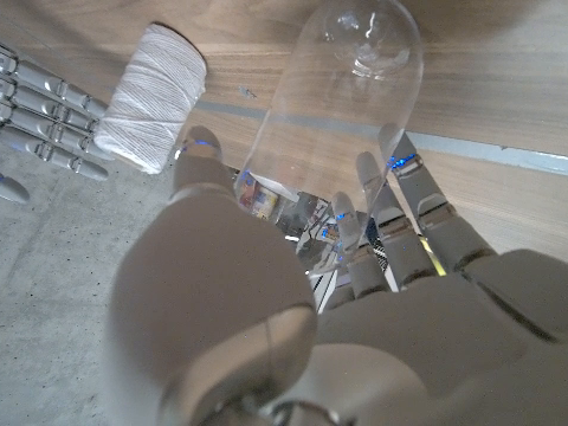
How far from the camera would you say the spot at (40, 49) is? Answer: 48.5 cm
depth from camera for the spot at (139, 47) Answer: 21.5 cm
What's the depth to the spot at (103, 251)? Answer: 81.6 cm
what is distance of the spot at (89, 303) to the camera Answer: 82.4 cm
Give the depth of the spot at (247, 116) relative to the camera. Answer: 30.6 cm
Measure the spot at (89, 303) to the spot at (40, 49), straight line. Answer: 62.9 cm
